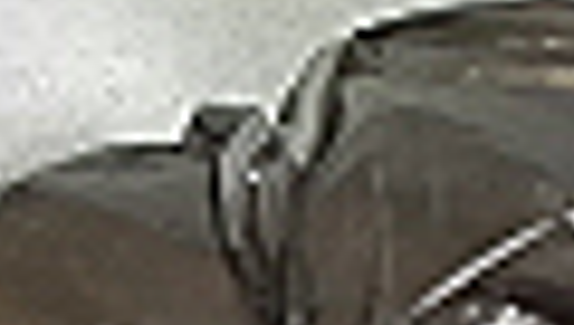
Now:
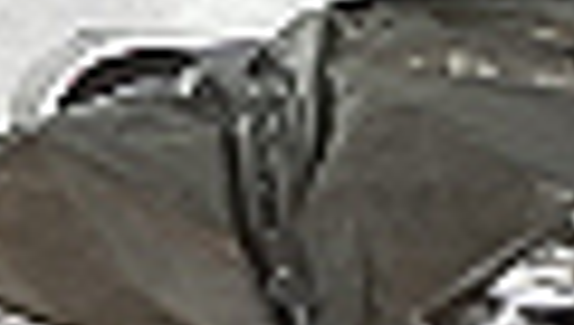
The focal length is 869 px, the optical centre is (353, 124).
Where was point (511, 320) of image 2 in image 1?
moved
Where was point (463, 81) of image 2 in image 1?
moved
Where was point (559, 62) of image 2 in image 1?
moved
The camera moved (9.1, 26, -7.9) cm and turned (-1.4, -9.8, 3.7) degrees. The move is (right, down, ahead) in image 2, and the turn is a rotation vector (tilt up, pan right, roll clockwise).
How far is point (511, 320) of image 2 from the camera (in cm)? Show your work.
In image 1: it moved, so can't triangulate
Estimated depth ≈ 11.8 cm
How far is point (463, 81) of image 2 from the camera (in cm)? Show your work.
In image 1: it moved, so can't triangulate
Estimated depth ≈ 14.0 cm
